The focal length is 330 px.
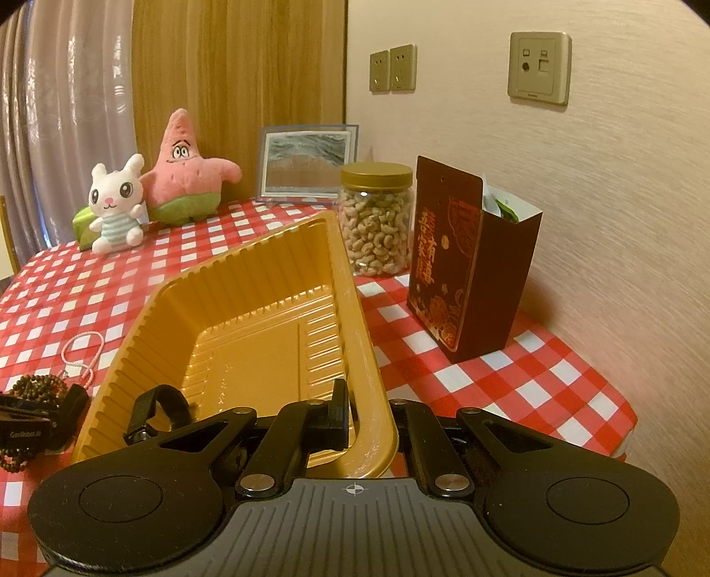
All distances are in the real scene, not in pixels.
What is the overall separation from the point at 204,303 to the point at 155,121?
0.545 m

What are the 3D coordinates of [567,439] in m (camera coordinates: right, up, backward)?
(0.172, -0.106, -0.212)

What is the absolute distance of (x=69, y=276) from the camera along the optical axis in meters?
0.438

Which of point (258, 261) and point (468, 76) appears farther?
point (468, 76)

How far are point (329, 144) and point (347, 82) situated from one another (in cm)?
21.3

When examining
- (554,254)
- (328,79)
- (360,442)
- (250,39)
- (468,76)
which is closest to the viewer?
(360,442)

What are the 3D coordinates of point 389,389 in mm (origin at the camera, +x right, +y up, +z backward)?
(29, -68, -270)

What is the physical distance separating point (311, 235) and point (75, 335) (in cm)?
34.0

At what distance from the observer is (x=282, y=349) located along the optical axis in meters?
0.243

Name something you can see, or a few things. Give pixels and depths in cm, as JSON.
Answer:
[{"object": "dark red box", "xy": [466, 262], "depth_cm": 24.2}, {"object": "cashew jar", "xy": [375, 218], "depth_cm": 38.7}]

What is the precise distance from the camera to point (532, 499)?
47mm

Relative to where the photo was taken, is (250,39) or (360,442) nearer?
(360,442)

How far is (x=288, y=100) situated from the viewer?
0.637 meters

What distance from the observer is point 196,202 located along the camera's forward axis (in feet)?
1.892

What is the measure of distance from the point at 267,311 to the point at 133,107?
2.037 ft

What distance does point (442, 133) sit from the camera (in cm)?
42.9

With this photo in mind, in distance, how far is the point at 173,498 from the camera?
0.152 feet

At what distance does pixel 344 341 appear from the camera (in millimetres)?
135
